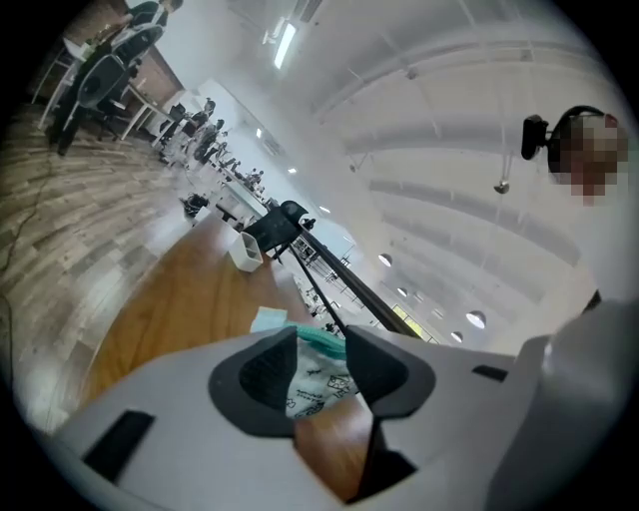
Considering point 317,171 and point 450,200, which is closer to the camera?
point 450,200

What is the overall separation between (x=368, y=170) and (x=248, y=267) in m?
4.64

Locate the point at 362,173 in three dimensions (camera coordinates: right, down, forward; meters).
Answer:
(1.336, -2.494, 4.284)

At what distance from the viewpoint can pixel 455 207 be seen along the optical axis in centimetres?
246.3

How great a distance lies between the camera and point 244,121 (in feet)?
12.35

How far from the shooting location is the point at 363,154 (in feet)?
10.97

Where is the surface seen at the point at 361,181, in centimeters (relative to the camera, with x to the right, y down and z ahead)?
(131.9, -226.8, 439.4)

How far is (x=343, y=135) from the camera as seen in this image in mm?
3315

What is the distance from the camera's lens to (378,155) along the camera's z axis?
3.15 m

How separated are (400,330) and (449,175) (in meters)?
3.25

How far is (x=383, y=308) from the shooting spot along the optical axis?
2.022 ft

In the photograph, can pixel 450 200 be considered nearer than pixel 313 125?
Yes

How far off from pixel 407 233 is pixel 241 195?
15.988 feet

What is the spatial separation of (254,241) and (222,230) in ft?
0.59

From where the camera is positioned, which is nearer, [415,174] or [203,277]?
[203,277]

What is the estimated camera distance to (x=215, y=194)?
3356 mm

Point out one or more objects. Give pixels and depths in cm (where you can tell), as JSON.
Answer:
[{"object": "pouch", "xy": [320, 384]}, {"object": "bin", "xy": [244, 252], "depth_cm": 49.4}]

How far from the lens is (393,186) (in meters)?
3.81
